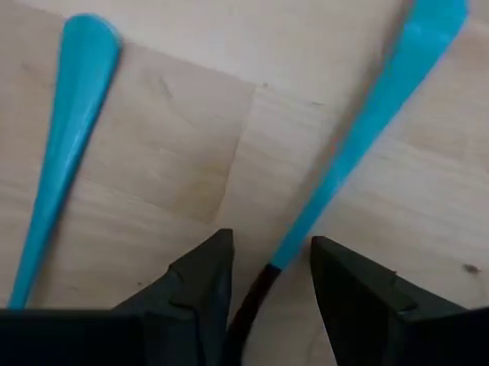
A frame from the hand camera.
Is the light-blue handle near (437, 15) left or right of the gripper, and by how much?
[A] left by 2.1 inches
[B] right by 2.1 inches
B
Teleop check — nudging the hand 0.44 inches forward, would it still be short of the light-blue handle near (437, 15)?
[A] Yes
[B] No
A
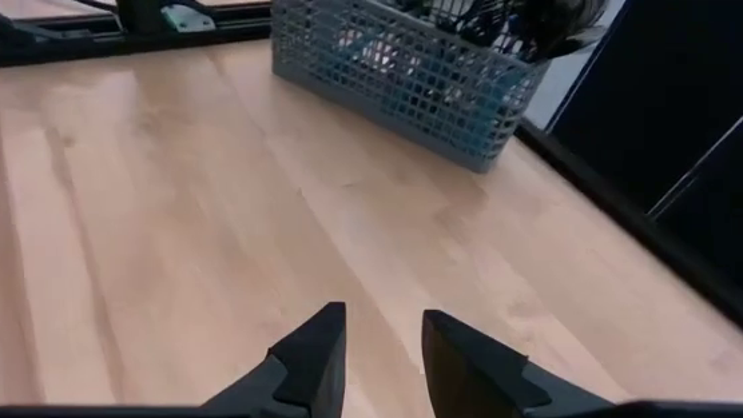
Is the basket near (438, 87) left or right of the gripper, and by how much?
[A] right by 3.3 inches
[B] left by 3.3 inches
A
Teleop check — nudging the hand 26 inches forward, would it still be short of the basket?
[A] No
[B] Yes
A
